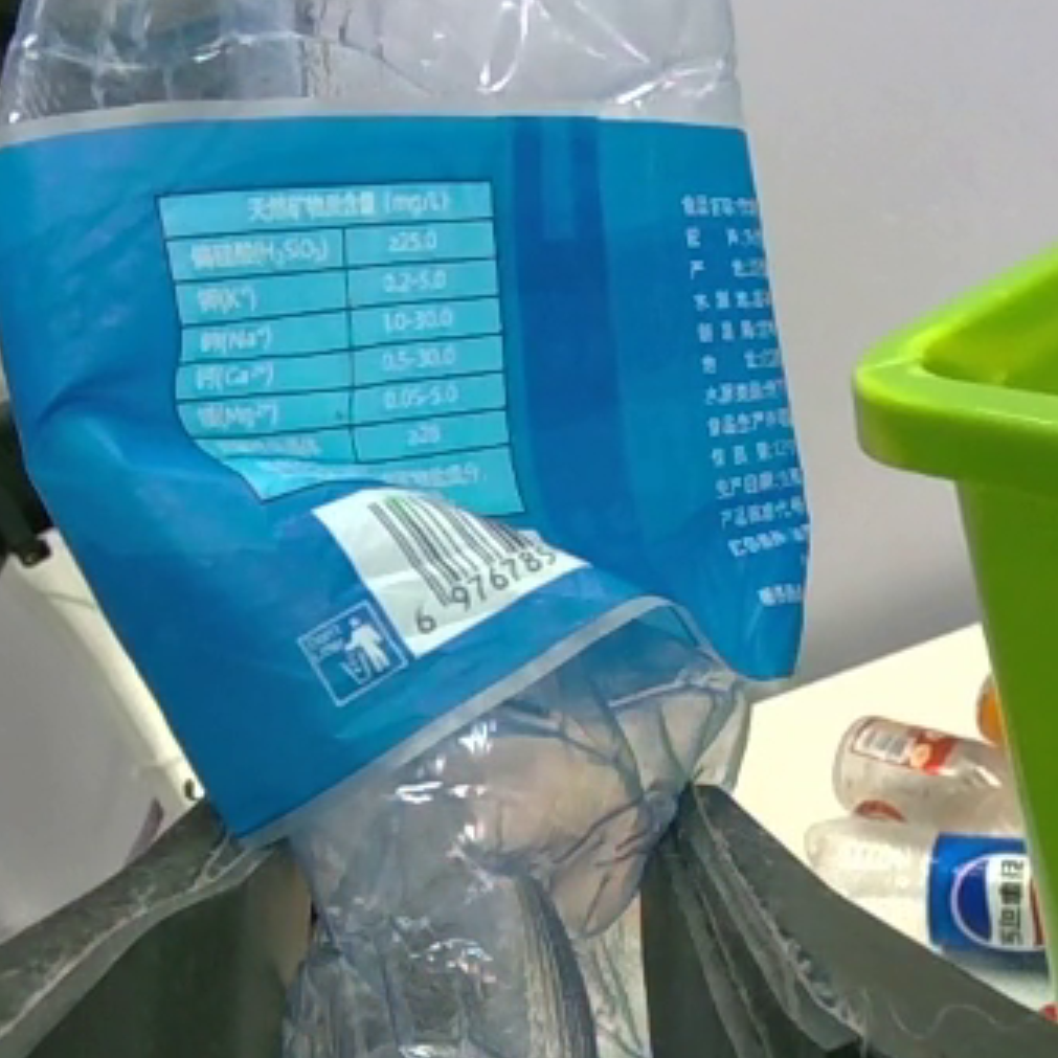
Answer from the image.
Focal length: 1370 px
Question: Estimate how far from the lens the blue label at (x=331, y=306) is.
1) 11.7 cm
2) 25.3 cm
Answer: 1

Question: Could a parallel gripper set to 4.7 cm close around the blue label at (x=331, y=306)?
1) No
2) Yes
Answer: 1

